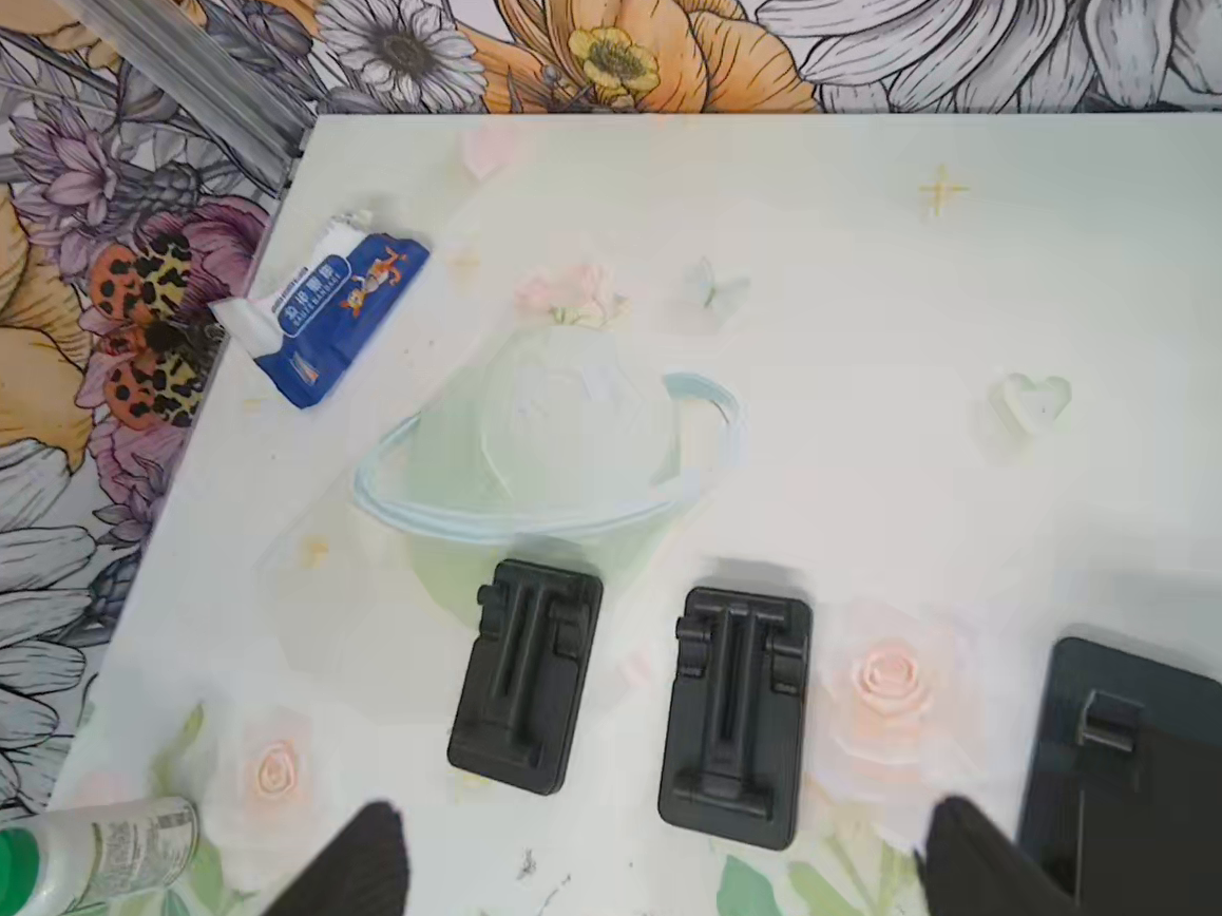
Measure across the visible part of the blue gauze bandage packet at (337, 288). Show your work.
Real size ≈ 12.8 cm
Endpoints: (255, 362), (394, 237)
Apparent size = √((394 - 255)² + (362 - 237)²) = 187 px
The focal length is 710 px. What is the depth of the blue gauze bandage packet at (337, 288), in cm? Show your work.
Depth = focal length · real size / apparent size = 710 · 12.8 / 187 = 48.6 cm
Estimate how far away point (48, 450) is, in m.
0.513
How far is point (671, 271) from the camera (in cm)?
47.1
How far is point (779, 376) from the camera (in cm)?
42.8
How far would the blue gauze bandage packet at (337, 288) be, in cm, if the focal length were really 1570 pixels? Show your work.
Depth = focal length · real size / apparent size = 1570 · 12.8 / 187 = 107.5 cm
